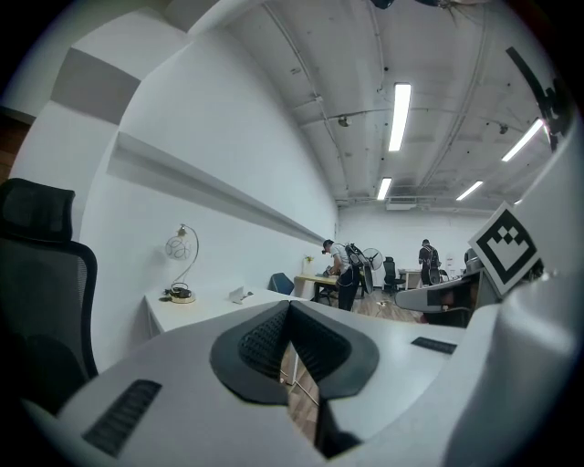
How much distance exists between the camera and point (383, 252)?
4.441 m

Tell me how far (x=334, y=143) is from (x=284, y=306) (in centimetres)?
276.4

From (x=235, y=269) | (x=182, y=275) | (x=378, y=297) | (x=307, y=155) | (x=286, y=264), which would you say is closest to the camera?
(x=182, y=275)

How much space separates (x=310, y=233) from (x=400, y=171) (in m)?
3.262

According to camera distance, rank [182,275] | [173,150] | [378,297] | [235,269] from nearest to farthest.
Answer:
[173,150], [182,275], [235,269], [378,297]

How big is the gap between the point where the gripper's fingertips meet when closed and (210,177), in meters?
0.866

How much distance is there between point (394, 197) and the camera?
389.1 cm

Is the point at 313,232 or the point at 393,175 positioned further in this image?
the point at 393,175

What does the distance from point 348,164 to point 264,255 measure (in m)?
3.142

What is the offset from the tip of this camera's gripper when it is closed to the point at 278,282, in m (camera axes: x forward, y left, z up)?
(1.421, 0.143, -0.497)

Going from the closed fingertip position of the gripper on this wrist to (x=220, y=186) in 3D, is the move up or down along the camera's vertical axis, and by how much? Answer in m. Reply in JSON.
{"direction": "up", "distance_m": 0.375}

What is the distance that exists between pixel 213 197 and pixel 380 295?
4584mm

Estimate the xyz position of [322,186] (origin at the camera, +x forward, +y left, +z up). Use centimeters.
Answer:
(306.9, -74.6, 112.3)

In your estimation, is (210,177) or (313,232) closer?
(210,177)

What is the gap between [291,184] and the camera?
1.606 m

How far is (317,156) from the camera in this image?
2.742 meters

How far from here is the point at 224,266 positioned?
3.157 ft

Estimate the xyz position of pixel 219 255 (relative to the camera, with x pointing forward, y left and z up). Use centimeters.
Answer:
(92.4, 51.2, -15.4)

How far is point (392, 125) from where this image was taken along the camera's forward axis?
1.404 metres

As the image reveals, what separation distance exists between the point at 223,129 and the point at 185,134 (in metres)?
0.281

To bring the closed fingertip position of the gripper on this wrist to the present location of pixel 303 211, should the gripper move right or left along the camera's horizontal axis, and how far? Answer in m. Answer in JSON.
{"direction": "right", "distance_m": 0.177}

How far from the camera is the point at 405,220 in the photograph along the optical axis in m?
4.319

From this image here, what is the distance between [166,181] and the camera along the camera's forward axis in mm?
576

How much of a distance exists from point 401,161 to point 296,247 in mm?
3512

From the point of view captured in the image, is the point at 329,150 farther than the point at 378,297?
No

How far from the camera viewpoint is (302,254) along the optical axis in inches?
93.05

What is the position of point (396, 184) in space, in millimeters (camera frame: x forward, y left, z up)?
(3738, -3486, 1646)
